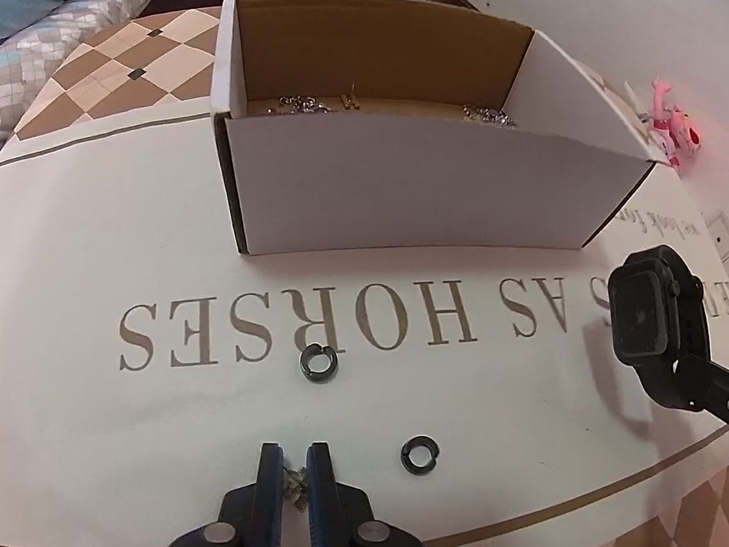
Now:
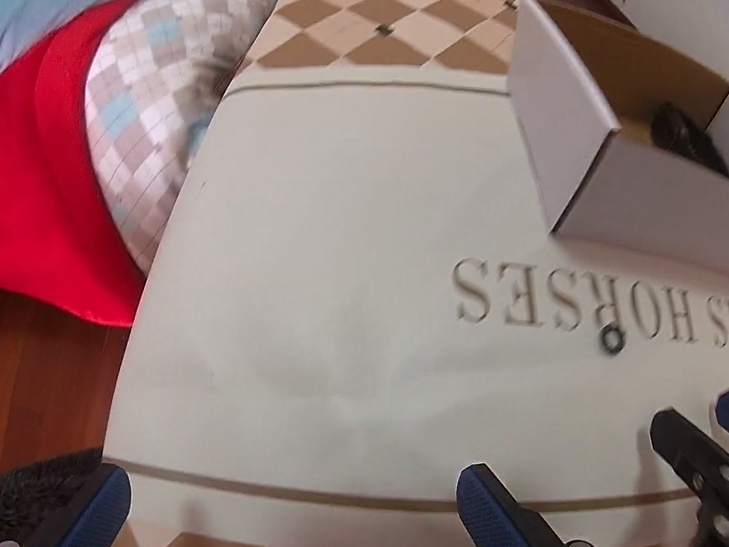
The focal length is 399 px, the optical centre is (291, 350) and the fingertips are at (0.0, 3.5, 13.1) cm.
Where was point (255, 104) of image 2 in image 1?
[4, 179]
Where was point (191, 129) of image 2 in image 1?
out of view
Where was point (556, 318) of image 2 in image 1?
[238, 351]
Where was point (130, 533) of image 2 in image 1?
out of view
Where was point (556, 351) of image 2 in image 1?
[236, 388]
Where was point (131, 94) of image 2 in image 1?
out of view
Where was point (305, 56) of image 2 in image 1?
[58, 118]
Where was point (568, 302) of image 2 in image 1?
[255, 329]
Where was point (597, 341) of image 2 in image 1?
[297, 367]
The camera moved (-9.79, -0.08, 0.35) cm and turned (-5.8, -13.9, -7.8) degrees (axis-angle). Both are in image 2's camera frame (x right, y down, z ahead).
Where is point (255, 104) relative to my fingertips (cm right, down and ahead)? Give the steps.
In image 1: (4, 179)
Lens distortion: too large to triangulate
Depth ≈ 21.1 cm
Right of the camera ≈ -2.2 cm
Down from the camera ≈ -15.1 cm
From the fingertips = (right, down, depth) - fingertips = (-2.2, -15.1, 21.1) - (0.0, 3.5, 13.1) = (-2.2, -18.6, 8.0) cm
If I closed now, would that point be between the fingertips? no
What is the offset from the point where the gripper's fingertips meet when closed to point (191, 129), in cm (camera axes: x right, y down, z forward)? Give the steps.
In image 1: out of view, so can't triangulate
Depth ≈ 24.9 cm
Right of the camera ≈ -7.2 cm
Down from the camera ≈ -15.9 cm
From the fingertips = (right, down, depth) - fingertips = (-7.2, -15.9, 24.9) - (0.0, 3.5, 13.1) = (-7.2, -19.4, 11.8) cm
If I closed now, would that point be between the fingertips? no
